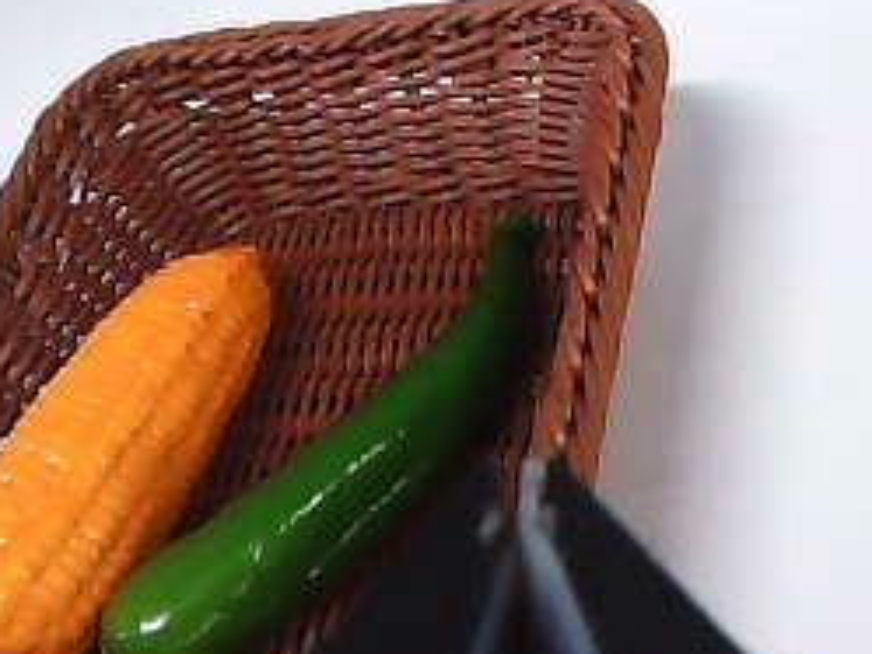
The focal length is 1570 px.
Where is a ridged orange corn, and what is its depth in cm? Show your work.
Pixel: (78, 498)
Edge pixels: (24, 411), (173, 516)
Size in the image = sqrt((173 - 24)**2 + (516 - 411)**2) = 182 px
Actual size ~ 4.6 cm
Depth = focal length * actual size / size in the image = 1570 * 4.6 / 182 = 39.7 cm
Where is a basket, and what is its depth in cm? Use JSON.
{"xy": [358, 148], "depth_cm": 47.7}
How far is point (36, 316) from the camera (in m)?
0.446
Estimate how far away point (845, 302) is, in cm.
42.4
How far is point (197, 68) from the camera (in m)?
0.479
